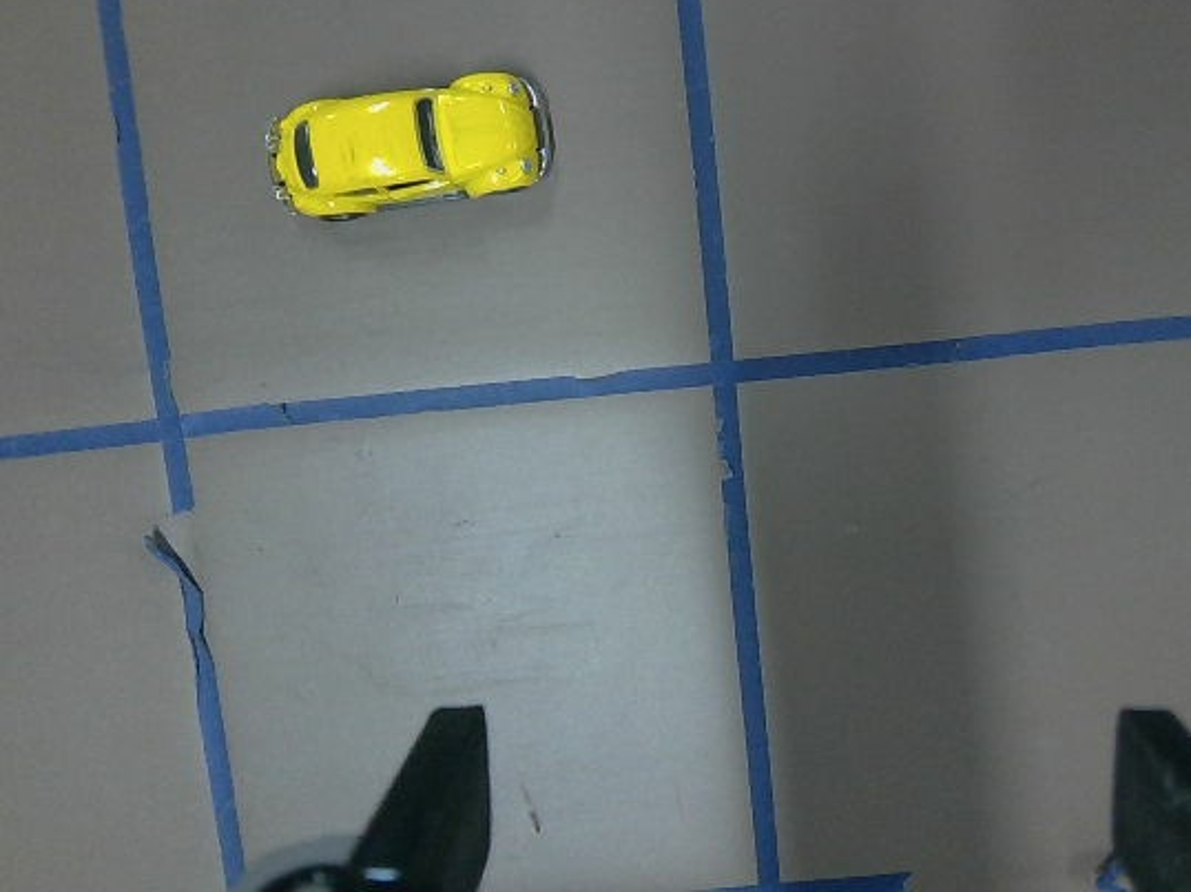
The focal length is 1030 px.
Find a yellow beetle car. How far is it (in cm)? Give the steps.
Pixel: (361, 156)
Edges: (270, 170), (549, 123)
Span in the image = sqrt((549 - 270)^2 + (170 - 123)^2) = 283 px
Actual span ≈ 11.5 cm
Depth = focal length * actual span / span in the image = 1030 * 11.5 / 283 = 41.9 cm
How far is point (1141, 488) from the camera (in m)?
0.450
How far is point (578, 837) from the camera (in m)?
0.467
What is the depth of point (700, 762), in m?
0.463
